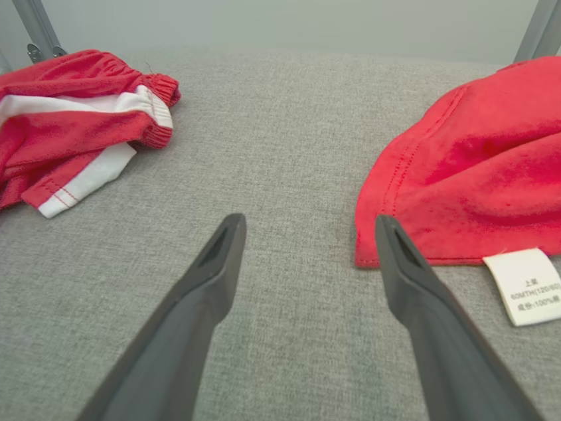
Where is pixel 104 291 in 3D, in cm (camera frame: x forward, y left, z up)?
(14.9, 7.9, -3.6)

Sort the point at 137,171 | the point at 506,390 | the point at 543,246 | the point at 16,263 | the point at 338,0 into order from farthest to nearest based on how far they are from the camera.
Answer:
the point at 338,0
the point at 137,171
the point at 16,263
the point at 543,246
the point at 506,390

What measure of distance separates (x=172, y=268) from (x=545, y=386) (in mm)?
159

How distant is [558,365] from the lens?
11.5 cm

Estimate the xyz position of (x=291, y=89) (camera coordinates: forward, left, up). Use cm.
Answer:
(26.9, -1.0, 10.1)

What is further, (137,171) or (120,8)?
(120,8)

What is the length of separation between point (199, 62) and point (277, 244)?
252 millimetres

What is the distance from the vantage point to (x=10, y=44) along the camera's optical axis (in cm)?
68.0

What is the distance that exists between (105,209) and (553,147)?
242 millimetres

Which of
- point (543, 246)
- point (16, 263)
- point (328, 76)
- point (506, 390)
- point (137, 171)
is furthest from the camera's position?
point (328, 76)

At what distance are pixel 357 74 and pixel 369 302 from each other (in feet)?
0.750

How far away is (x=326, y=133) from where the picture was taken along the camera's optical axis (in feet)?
0.720

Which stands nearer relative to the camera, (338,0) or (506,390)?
(506,390)

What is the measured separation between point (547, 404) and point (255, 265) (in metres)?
0.125

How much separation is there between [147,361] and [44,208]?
0.506ft

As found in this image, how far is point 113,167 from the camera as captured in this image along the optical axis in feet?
0.631

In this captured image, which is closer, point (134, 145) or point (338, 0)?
point (134, 145)

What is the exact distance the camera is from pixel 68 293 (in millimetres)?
149

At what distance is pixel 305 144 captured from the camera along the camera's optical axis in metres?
0.213

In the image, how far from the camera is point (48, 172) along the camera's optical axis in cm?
18.5

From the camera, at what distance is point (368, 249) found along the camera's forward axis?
0.142 metres

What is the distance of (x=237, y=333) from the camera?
0.133 meters

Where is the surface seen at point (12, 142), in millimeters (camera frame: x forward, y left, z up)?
(184, 151, 38)
